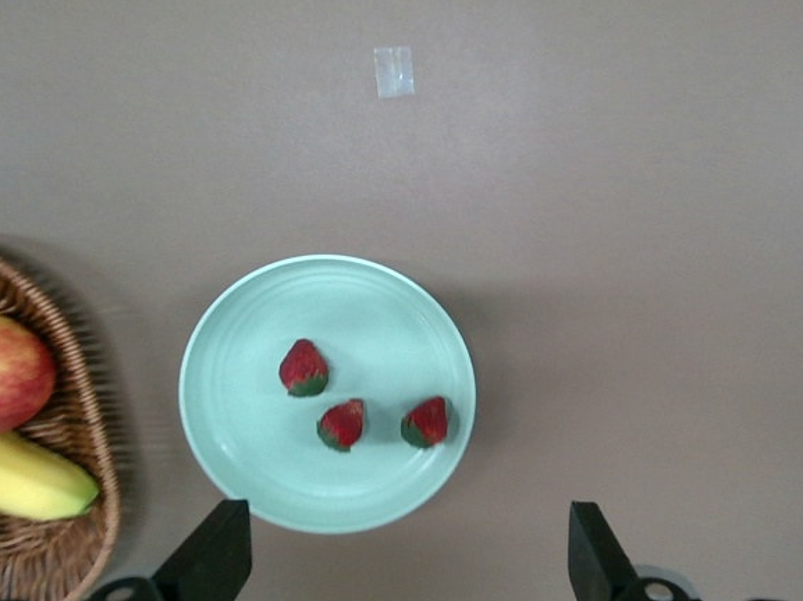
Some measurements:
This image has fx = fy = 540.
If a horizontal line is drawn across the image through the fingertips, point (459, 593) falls below it.
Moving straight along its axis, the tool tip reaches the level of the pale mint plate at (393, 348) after 22 cm.
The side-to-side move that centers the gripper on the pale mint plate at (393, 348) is 3 cm left.
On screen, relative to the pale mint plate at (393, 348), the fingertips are lower.
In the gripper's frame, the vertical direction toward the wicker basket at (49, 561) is down.
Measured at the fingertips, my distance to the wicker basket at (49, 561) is 37 cm.
